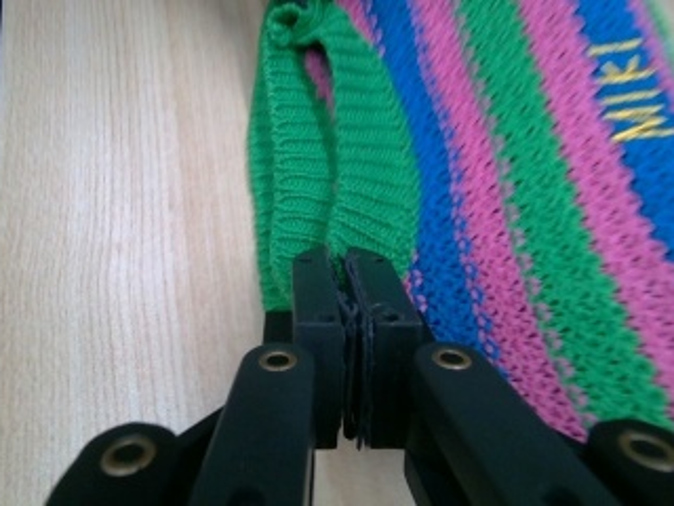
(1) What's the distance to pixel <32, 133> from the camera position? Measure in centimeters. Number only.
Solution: 13.8
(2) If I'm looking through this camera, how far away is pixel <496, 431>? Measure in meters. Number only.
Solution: 0.057
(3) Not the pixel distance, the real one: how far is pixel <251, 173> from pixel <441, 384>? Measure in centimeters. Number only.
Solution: 9.1
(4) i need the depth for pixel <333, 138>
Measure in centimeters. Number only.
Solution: 13.1
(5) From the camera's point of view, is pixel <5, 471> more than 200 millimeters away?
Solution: nope
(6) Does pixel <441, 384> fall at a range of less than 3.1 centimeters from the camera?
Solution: nope
